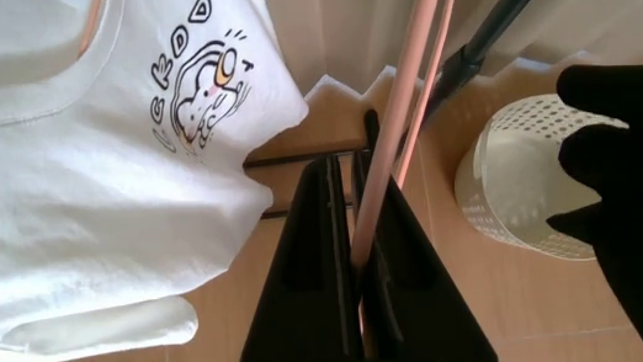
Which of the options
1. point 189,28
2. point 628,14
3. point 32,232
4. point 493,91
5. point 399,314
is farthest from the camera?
point 493,91

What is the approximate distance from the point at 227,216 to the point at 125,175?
10.83 inches

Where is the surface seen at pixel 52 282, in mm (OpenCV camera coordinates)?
(-178, 67, 258)

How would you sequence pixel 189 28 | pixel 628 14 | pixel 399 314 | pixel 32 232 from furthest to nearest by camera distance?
pixel 628 14 → pixel 189 28 → pixel 32 232 → pixel 399 314

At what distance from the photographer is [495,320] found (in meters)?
1.181

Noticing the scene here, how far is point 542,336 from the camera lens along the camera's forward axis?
1176mm

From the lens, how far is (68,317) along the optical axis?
11.31 inches

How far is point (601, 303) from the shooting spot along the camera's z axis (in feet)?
3.899

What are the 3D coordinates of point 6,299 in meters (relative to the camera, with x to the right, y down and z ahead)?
(-0.186, 0.070, 0.229)

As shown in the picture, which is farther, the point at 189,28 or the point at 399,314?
the point at 189,28

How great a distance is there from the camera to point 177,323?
0.422m

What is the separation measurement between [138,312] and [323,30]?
0.771 m

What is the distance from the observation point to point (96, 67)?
27.7 centimetres

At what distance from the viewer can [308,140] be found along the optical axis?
123.5cm

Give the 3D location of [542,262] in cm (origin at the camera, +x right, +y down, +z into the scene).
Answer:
(66.9, 24.8, 120.9)

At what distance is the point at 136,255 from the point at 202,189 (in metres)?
0.141

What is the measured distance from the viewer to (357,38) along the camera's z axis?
993mm

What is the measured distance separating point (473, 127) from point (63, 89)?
122.1 centimetres

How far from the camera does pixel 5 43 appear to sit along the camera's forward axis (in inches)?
8.23

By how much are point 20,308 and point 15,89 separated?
0.132 meters

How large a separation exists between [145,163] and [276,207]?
853 mm

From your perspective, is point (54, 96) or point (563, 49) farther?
point (563, 49)
